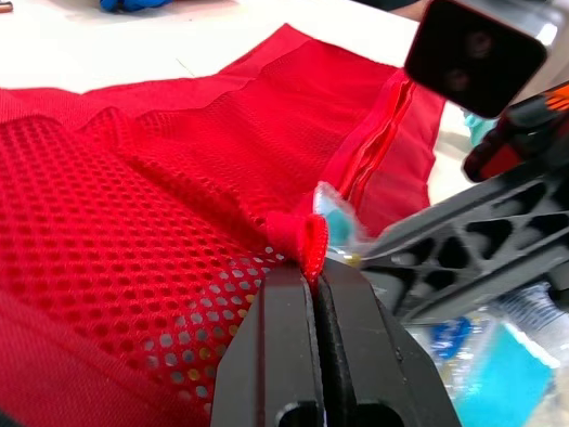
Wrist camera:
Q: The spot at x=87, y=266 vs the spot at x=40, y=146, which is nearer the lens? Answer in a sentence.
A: It's the spot at x=87, y=266.
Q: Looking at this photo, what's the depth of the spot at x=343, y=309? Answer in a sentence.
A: The spot at x=343, y=309 sits about 7.1 centimetres away.
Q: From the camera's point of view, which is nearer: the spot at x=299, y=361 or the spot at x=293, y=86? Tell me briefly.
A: The spot at x=299, y=361, by the look of it.
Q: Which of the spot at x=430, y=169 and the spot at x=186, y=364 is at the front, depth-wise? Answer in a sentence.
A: It's the spot at x=186, y=364.
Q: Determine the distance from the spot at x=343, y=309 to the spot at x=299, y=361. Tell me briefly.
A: About 1.3 centimetres apart.
